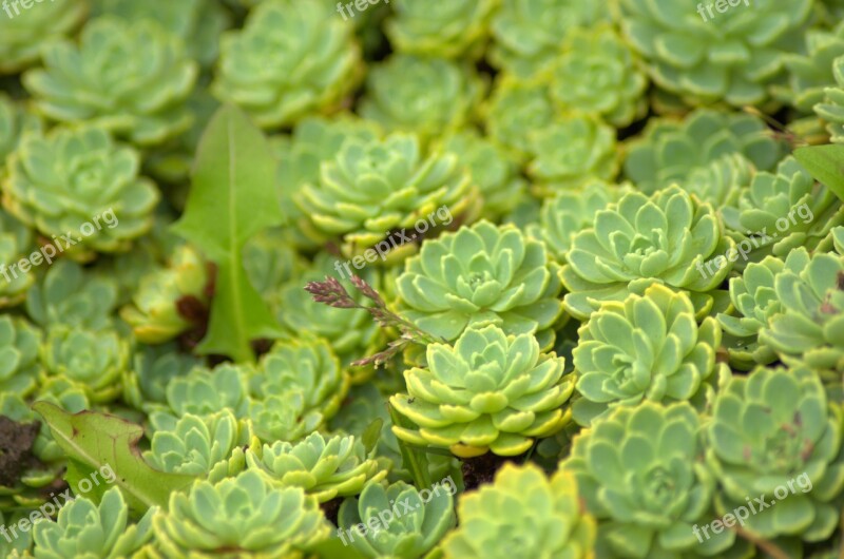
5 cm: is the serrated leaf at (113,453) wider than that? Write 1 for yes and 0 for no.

0

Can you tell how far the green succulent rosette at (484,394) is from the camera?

44.6 cm.

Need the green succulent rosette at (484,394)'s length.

5.9 cm.

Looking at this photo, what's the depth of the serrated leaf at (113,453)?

47.7 cm.

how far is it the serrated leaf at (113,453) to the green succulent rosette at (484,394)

13.1 cm.

